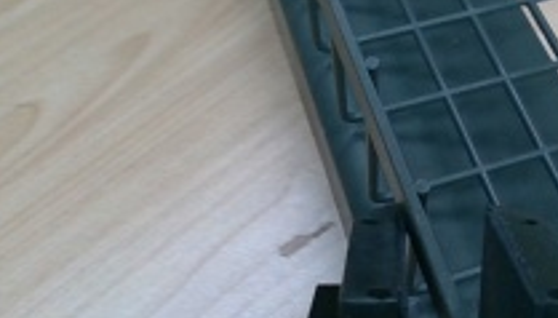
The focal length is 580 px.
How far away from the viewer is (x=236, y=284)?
197 mm

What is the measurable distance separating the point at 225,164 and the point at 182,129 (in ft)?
0.076

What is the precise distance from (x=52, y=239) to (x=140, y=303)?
0.133 ft

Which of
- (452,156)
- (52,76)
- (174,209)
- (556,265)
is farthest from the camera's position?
(52,76)

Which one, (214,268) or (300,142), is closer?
(214,268)

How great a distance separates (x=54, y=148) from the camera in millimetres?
234

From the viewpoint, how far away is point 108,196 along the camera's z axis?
221mm

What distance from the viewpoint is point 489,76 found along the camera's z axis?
0.206 m

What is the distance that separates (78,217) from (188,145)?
0.149 feet

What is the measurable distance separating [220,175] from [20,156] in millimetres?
74

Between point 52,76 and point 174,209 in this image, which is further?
point 52,76

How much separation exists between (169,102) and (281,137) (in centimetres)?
4.7

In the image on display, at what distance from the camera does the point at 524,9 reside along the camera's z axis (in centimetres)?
22.1

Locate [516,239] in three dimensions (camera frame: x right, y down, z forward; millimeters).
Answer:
(38, 12, 87)

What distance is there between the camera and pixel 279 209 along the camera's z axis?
8.24 inches

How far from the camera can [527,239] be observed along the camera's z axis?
0.283ft

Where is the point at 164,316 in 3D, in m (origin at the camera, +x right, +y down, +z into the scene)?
(-0.037, 0.052, 0.195)

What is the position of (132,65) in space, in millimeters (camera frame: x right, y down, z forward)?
(-57, -36, 251)

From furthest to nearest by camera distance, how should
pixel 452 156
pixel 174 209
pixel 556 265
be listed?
pixel 174 209 → pixel 452 156 → pixel 556 265

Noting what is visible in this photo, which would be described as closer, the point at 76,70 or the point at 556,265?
the point at 556,265

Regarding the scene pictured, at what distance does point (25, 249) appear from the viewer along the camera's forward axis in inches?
8.43

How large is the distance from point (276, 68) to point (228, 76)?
0.019m

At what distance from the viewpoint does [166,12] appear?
0.264 metres
